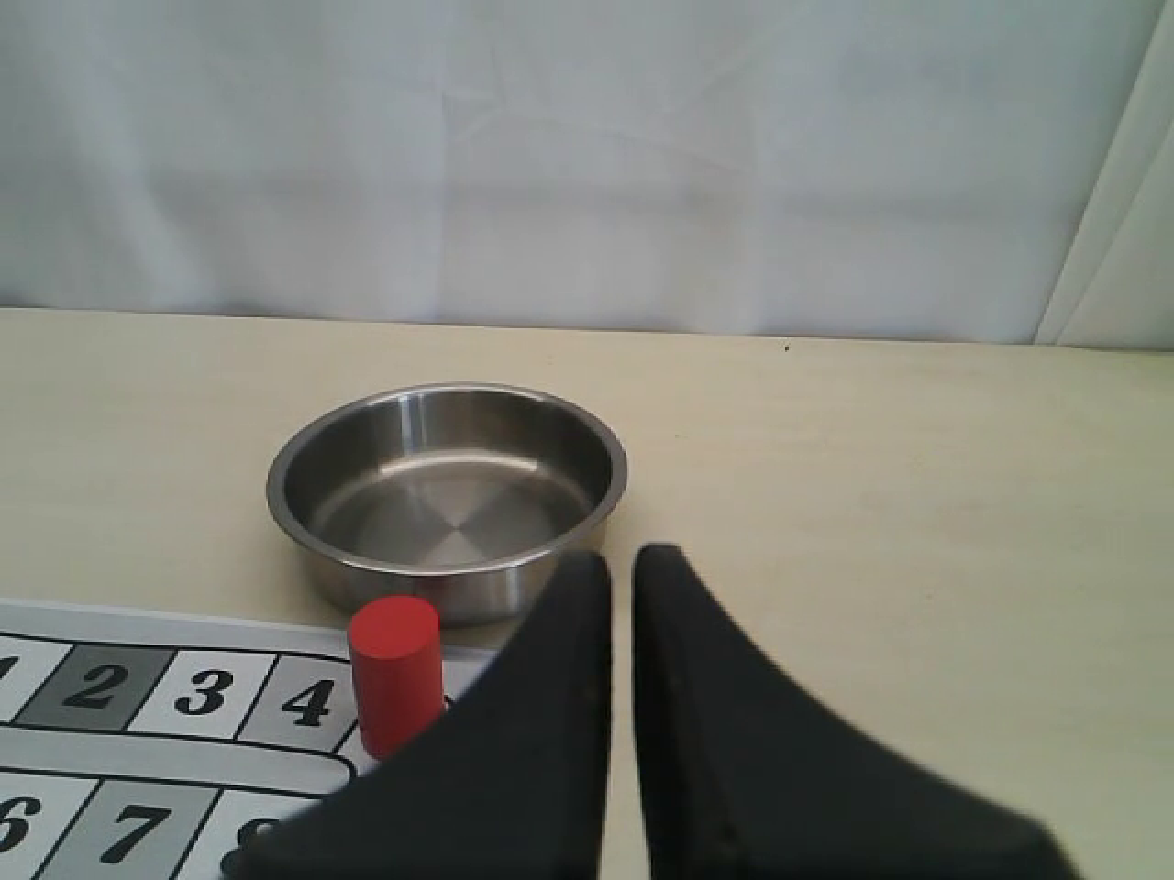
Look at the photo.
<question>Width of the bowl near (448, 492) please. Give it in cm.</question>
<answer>Something like 16.3 cm.</answer>
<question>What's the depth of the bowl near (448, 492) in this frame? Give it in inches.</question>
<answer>The camera is 20.2 in from the bowl near (448, 492).</answer>
